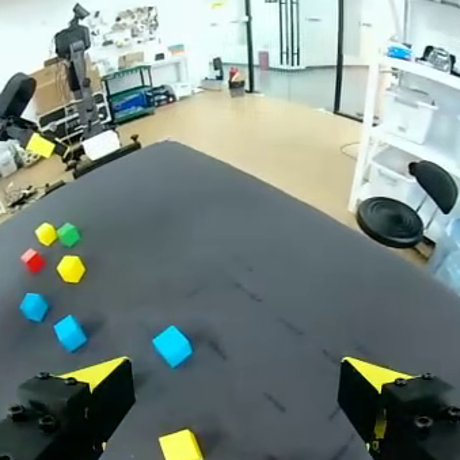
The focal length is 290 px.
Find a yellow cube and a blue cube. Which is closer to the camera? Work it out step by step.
Yellow cube: pixel (181, 451), depth ≈ 21.3 cm
Blue cube: pixel (173, 345), depth ≈ 29.4 cm
Comparison: 21.3 < 29.4
Closer: yellow cube
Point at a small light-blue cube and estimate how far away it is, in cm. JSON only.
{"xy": [34, 305], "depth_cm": 33.2}
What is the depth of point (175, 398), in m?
0.278
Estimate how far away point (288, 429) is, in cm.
25.2
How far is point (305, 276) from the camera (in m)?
0.394
